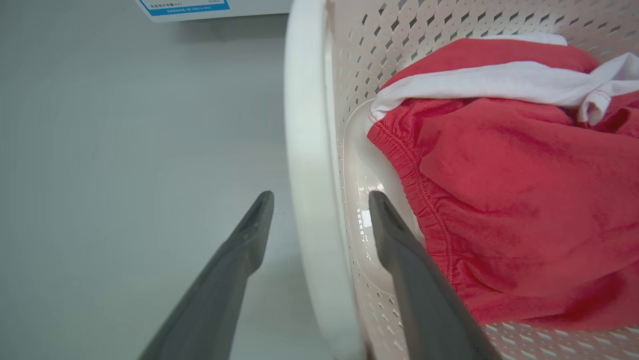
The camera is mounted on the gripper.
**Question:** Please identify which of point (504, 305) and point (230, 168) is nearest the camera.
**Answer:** point (504, 305)

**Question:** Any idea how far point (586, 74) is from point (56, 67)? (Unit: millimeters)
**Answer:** ~431 mm

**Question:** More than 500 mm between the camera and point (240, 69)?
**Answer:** no

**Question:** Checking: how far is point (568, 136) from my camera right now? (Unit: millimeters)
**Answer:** ~132 mm

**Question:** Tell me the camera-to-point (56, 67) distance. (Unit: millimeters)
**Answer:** ~221 mm

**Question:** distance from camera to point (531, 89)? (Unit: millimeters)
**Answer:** ~142 mm

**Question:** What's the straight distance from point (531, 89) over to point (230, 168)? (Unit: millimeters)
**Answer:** ~222 mm

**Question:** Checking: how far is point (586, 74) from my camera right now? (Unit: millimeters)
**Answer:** ~141 mm

